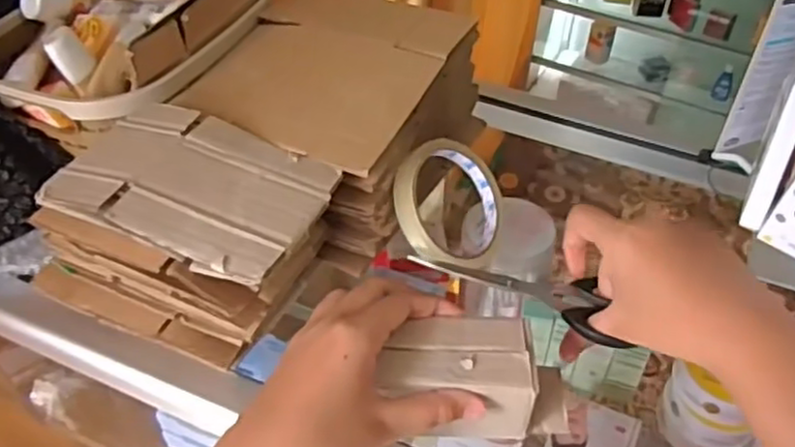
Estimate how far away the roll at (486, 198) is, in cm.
49.3
